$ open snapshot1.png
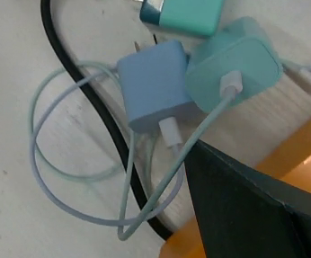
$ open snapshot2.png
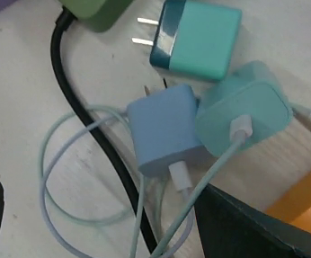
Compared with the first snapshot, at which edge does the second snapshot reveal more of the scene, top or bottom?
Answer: top
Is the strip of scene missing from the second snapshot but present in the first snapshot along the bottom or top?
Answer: bottom
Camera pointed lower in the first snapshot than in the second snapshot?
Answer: yes
